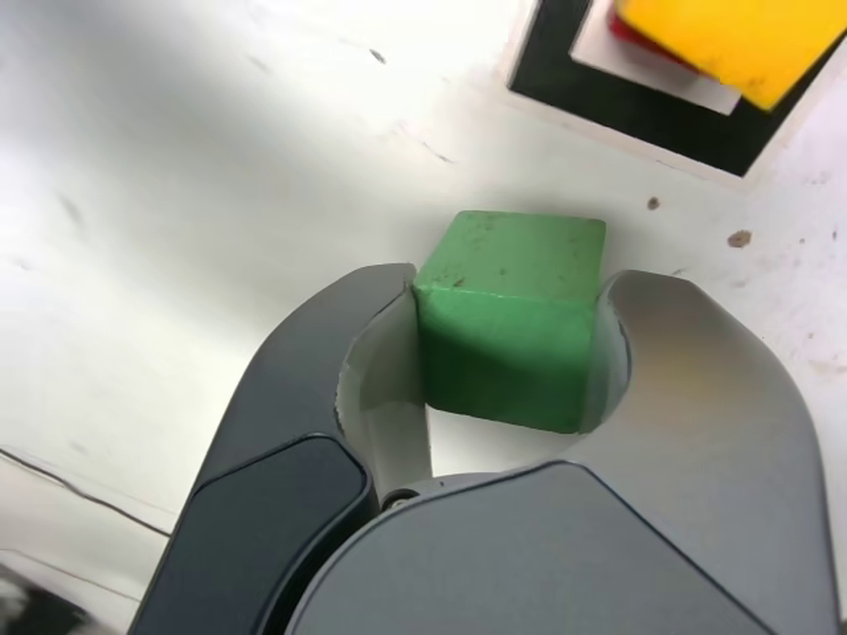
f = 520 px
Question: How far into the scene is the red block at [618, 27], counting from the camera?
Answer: 18.0 centimetres.

